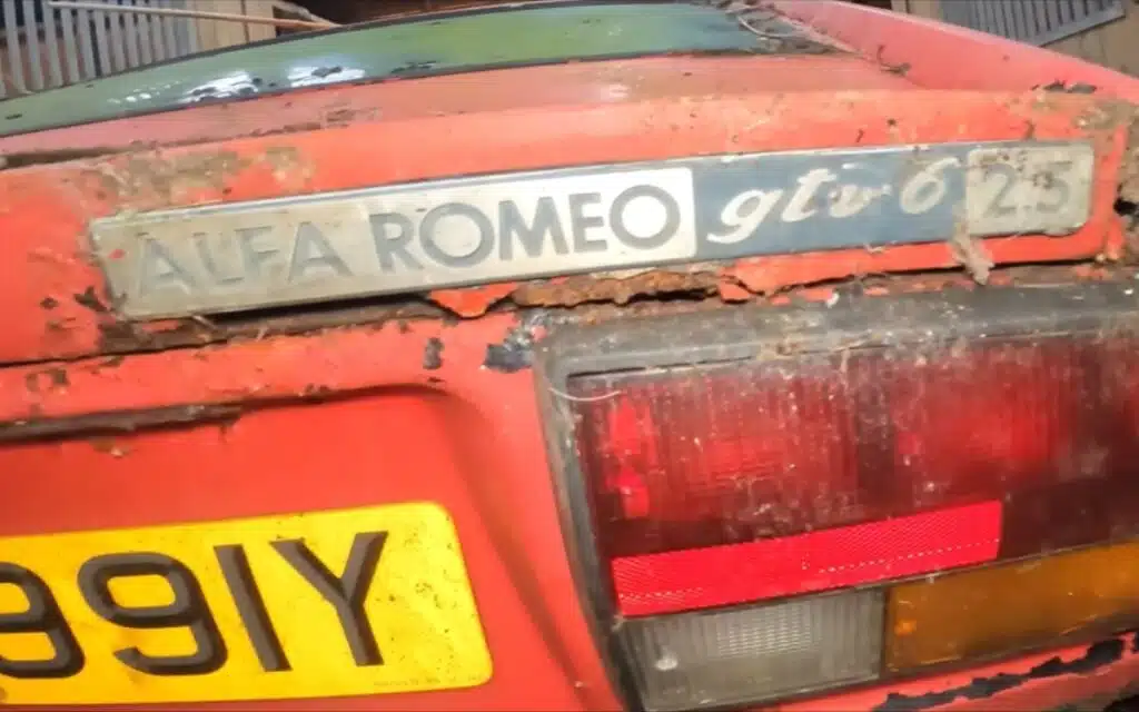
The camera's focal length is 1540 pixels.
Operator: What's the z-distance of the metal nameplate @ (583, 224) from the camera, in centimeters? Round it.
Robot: 55 centimeters
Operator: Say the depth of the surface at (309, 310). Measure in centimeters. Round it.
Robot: 57 centimeters
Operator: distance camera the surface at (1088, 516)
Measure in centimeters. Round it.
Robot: 58 centimeters
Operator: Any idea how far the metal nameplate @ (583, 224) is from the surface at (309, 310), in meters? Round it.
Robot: 0.11 meters
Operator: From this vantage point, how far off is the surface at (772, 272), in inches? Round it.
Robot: 22 inches
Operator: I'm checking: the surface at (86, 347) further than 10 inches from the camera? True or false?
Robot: True
